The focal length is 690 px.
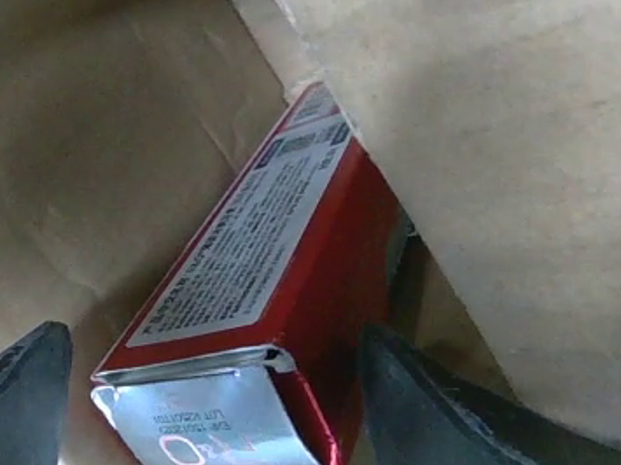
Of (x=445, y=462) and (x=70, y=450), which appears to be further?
(x=70, y=450)

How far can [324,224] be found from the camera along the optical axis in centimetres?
17.1

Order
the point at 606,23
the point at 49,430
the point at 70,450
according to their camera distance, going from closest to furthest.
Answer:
the point at 606,23, the point at 49,430, the point at 70,450

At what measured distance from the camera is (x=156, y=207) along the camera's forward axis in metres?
0.20

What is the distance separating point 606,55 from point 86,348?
0.13 meters

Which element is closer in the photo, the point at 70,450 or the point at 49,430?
the point at 49,430

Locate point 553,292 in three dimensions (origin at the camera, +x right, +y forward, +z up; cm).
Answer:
(3.9, 11.6, -1.0)

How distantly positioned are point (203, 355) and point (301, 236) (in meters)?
0.04

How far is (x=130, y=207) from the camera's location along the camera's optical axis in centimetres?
19.4

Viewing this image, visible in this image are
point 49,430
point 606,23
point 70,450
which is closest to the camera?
point 606,23

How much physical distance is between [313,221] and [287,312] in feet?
0.13

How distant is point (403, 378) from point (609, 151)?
50mm

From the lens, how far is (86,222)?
0.18 meters

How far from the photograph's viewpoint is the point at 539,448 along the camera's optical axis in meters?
0.09

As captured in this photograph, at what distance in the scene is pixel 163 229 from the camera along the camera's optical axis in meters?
0.20

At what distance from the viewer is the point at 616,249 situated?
4.21 inches

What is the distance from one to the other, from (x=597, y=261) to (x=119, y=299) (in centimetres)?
12.0

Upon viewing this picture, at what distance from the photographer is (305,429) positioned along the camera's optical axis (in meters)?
0.14

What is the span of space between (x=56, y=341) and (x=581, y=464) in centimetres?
9.9

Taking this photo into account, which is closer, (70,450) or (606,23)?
(606,23)

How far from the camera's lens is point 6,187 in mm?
155

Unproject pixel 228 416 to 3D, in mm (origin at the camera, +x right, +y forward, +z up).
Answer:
(-18, 144, -39)

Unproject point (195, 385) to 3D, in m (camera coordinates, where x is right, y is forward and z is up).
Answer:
(-0.025, 0.143, -0.032)
